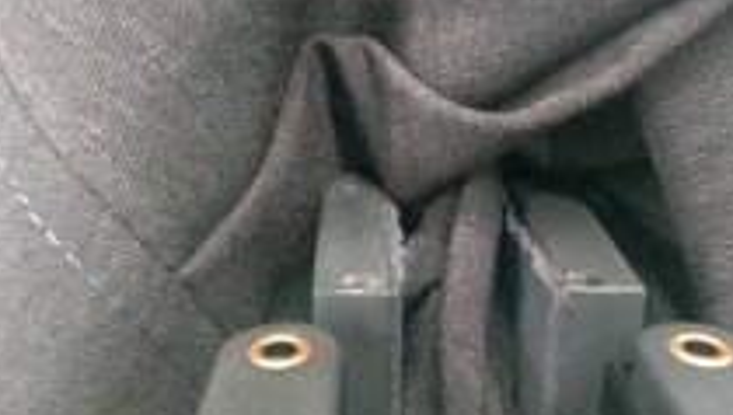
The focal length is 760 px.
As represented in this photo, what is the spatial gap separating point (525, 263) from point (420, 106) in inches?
0.88

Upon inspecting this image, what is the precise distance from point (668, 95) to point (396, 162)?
0.033 m

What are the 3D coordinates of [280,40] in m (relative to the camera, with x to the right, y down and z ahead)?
(-0.011, -0.021, 0.094)

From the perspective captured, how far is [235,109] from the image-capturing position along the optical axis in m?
0.093

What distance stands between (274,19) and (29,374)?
0.051m

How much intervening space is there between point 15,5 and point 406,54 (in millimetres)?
47

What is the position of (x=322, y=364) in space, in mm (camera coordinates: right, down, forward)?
(-4, 15, 72)

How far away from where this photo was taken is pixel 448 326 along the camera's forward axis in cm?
9.2

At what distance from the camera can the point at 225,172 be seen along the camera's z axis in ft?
0.306

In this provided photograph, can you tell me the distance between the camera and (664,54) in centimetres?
8.3

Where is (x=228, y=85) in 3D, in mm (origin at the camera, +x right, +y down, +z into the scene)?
(-17, -15, 92)

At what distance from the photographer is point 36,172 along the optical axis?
0.295 feet

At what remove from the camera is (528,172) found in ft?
0.345

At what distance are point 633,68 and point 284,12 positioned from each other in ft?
0.138

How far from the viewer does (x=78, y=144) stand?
0.089 meters

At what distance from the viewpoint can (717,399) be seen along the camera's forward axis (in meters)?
0.065

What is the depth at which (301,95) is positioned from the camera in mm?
94

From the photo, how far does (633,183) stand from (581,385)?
32 millimetres
